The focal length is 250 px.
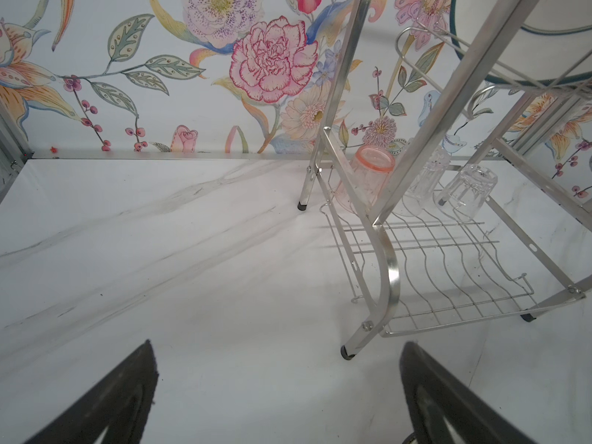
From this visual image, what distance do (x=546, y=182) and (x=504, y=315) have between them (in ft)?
0.614

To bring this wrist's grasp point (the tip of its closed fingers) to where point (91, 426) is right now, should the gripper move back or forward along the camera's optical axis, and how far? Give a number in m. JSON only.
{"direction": "back", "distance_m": 0.034}

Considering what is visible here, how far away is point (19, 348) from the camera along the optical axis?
0.778ft

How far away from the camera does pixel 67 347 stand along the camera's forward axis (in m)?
0.248

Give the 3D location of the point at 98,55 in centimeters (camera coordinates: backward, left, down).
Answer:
(-35.3, 30.1, -23.7)

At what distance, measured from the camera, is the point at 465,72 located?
14.7cm

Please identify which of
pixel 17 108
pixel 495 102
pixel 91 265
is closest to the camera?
pixel 91 265

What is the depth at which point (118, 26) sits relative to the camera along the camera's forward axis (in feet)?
1.108

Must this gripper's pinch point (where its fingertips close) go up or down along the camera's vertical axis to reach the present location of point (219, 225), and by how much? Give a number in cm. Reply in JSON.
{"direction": "up", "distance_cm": 4.3}

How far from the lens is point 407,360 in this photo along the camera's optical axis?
9.5cm

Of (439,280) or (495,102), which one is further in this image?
(495,102)

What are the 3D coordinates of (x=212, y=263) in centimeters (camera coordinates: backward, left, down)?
(-34.5, 11.9, 5.5)

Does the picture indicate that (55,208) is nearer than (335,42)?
Yes

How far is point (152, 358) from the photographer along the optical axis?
0.091 meters

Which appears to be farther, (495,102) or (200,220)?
(495,102)

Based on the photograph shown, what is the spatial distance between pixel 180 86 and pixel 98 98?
136mm

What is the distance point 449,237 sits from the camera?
49.0 centimetres

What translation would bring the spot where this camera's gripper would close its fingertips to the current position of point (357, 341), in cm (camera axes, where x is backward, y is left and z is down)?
(-18.5, -7.3, 7.2)

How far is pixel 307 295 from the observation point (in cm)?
35.0

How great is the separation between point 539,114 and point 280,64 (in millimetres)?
734

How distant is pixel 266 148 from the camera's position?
0.556m

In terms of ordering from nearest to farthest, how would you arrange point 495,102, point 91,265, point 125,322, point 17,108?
point 125,322 → point 91,265 → point 17,108 → point 495,102

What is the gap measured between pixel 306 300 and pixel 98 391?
0.291 meters

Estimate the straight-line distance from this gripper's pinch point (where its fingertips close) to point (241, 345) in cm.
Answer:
22.3

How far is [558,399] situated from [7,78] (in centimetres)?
85.7

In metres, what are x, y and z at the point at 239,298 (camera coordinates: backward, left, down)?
(-0.325, 0.075, 0.093)

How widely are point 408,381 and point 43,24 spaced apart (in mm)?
539
